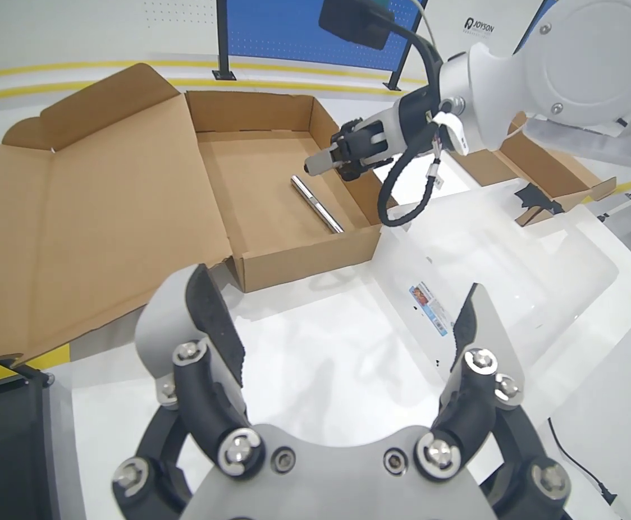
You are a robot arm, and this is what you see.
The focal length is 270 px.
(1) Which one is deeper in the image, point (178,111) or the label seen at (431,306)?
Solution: point (178,111)
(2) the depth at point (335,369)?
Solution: around 10.6 inches
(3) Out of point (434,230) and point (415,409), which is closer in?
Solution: point (415,409)
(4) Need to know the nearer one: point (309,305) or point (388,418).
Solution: point (388,418)
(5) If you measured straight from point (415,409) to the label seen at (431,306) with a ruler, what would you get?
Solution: around 4.2 inches
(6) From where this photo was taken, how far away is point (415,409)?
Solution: around 10.0 inches
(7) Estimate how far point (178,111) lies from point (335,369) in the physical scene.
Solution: around 15.6 inches
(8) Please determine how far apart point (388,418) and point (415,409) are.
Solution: around 1.3 inches
